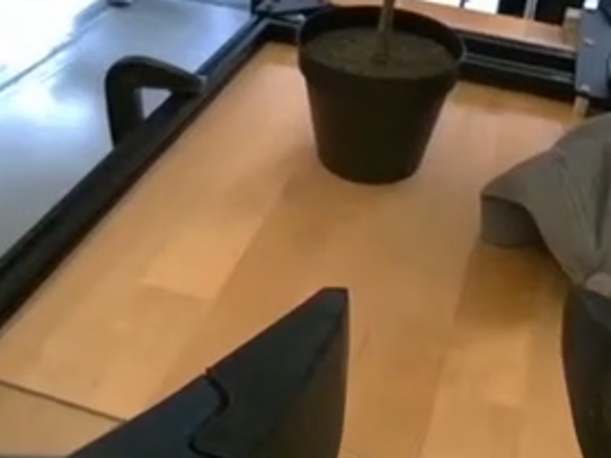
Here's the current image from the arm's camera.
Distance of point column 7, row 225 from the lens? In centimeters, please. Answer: roughly 169.3 cm
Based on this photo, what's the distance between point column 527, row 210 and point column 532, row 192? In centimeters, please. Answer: roughly 1.3 cm
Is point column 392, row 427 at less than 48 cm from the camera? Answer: yes
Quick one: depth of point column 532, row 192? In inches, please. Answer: roughly 16.5 in
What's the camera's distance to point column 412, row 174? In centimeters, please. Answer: roughly 52.9 cm
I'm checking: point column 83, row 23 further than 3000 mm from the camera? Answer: no
